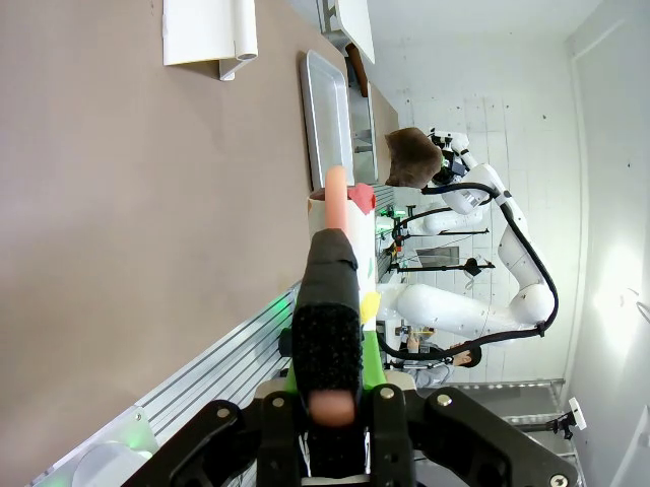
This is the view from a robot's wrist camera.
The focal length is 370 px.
Question: What depth would a depth sensor at the camera report for the point at column 623, row 272? Use millimetres. Roughly is fine.
Answer: About 2514 mm

Question: Is it the point at column 581, row 24 or the point at column 575, row 103 that's farther from the camera?
Answer: The point at column 575, row 103

Question: What distance is there between the point at column 226, row 221 and the point at column 581, row 24? Use millimetres. Roughly is fine.
Answer: About 3995 mm

Question: How far into the scene is the point at column 159, row 320, counting from the camera? Use millimetres. Roughly is fine.
Answer: About 364 mm

Question: Compute the depth of the point at column 226, row 221 in camera coordinates. Use millimetres. Roughly is fine.
Answer: About 491 mm

Question: Am I right that the point at column 210, row 296 is closer to the camera than the point at column 74, row 285, or not?
Answer: No

Question: Distance, the point at column 159, row 320 to the point at column 210, row 296? Use millimetres. Roughly is fine.
Answer: About 98 mm

